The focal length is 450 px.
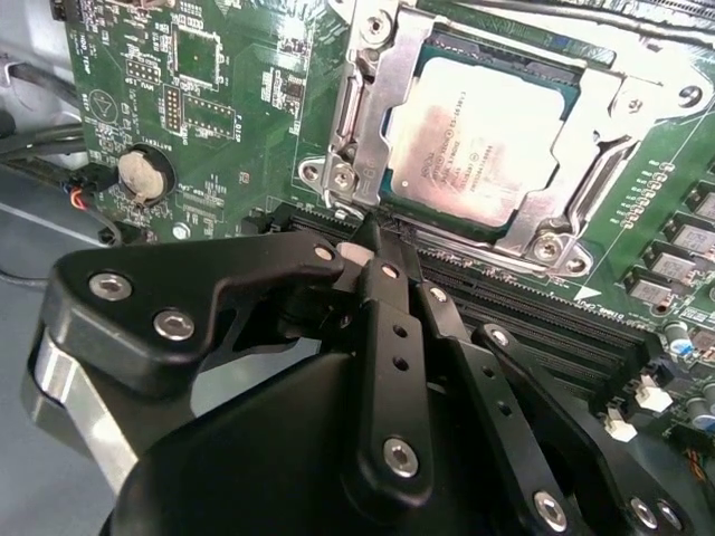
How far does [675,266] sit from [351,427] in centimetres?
11.6

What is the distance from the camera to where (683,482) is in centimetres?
16.4

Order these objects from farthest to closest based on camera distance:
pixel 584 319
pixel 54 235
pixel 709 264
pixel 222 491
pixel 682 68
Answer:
pixel 54 235
pixel 584 319
pixel 709 264
pixel 682 68
pixel 222 491

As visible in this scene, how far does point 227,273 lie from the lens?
0.086 meters

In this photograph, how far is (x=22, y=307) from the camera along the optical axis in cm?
16.5

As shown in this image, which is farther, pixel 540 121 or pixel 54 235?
pixel 54 235

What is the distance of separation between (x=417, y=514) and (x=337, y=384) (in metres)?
0.025

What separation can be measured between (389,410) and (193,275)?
0.042 m

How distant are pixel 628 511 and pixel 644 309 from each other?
92mm

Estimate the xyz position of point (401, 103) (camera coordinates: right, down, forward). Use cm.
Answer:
(1.3, -4.6, 12.6)

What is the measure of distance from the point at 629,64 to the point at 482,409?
0.306 feet

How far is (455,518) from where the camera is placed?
0.066m

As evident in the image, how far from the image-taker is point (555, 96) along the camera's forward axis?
0.373 feet

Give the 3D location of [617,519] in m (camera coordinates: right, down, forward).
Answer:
(0.045, 0.044, 0.076)

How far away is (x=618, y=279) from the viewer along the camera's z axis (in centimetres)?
14.4

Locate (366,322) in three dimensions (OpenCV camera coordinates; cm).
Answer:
(0.2, 1.2, 9.2)

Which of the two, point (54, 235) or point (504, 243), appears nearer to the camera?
point (504, 243)

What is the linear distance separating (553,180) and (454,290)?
0.180 feet

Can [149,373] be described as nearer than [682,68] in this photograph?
Yes

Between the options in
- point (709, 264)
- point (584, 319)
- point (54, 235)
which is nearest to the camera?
point (709, 264)

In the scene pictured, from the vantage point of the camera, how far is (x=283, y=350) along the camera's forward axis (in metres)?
0.111

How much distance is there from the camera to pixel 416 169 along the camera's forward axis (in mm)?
135

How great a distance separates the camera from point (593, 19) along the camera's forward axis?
0.350 ft
